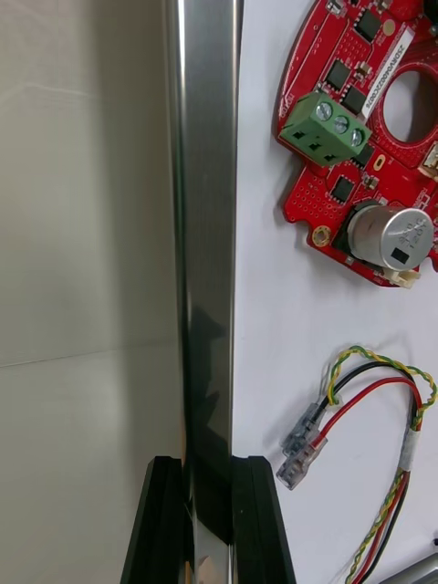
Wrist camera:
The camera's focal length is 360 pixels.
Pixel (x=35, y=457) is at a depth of 11.8 cm.
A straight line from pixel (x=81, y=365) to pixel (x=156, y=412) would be 3.3 cm long.
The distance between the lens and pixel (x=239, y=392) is 13.7 cm.
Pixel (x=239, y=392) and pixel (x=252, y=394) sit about 0.6 cm from each other.
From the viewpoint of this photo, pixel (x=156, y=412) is 12.8 cm away.
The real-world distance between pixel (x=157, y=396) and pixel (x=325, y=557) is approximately 15.9 cm.
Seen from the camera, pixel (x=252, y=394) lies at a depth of 13.9 cm.
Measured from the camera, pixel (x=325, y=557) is 20.1 cm away.
